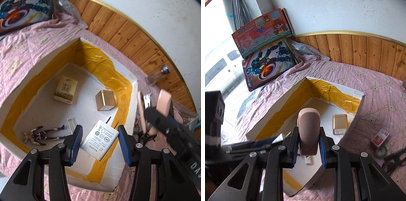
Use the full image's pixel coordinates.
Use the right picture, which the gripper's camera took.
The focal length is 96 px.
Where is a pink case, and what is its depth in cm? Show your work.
Location: (308, 131)
Opposite edges: (299, 131), (319, 131)
Size in the image = 319 − 299 = 20 px
Real size ≈ 2.2 cm
Depth = focal length × real size / size in the image = 96 × 2.2 / 20 = 10.6 cm
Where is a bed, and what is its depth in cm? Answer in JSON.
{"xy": [385, 95], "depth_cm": 32.9}
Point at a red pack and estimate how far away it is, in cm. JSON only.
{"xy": [380, 137], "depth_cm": 22.1}
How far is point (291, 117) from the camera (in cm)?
37.1
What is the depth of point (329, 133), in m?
0.305
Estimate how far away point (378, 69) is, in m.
0.437
